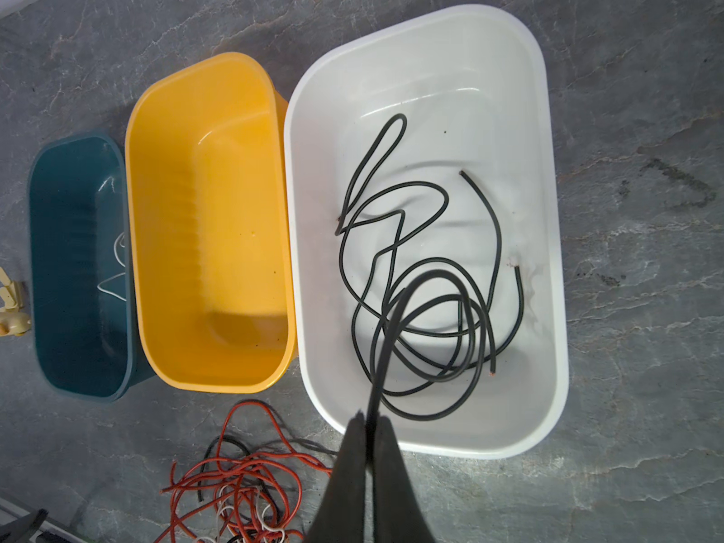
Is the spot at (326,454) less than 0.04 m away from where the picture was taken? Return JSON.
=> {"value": false}
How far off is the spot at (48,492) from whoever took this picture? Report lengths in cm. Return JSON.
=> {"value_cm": 46.8}
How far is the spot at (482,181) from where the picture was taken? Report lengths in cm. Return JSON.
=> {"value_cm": 22.6}
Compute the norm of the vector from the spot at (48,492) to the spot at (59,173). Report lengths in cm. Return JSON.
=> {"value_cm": 44.4}
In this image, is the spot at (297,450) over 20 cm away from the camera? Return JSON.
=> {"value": true}
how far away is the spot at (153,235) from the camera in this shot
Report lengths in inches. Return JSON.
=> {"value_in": 11.3}
